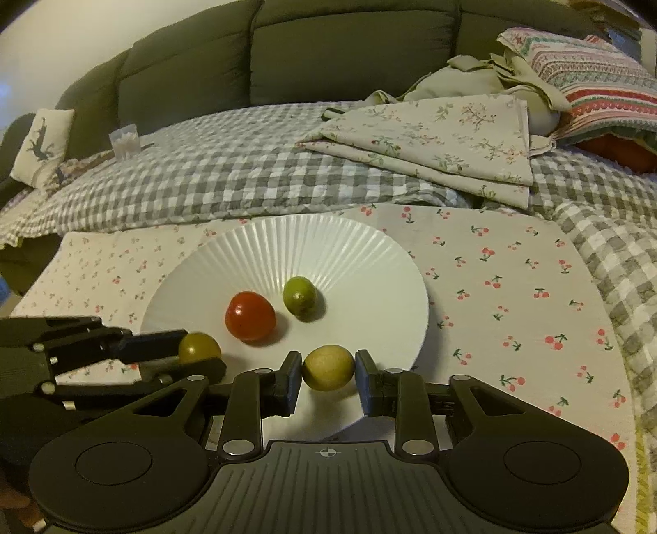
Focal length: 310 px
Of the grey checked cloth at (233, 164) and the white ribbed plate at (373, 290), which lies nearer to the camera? white ribbed plate
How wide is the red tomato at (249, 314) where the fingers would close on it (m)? 0.038
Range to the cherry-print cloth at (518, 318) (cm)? 20.1
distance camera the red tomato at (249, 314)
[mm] 216
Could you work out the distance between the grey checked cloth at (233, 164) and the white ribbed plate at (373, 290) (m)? 0.289
